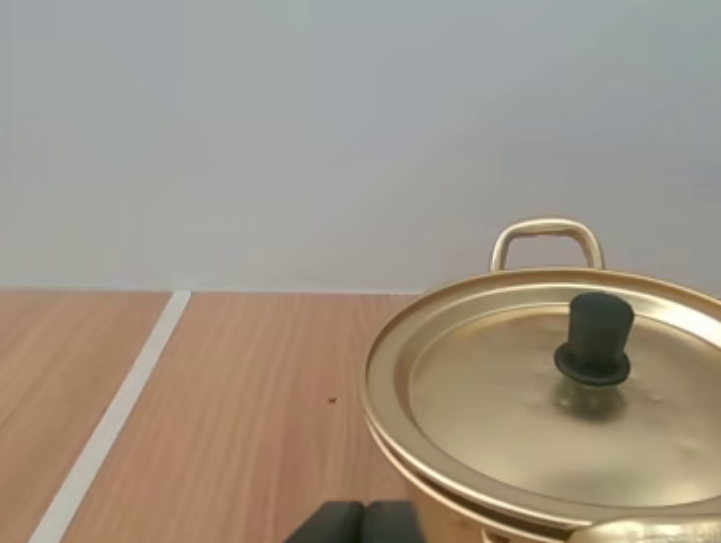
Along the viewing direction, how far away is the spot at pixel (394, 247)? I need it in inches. 18.9in.
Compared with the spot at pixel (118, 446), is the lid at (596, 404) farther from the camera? No.
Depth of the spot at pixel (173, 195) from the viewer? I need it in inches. 18.7in.
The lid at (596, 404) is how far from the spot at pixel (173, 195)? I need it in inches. 12.0in.
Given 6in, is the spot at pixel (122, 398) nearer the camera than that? No.
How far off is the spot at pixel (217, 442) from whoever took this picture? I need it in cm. 36.4cm.
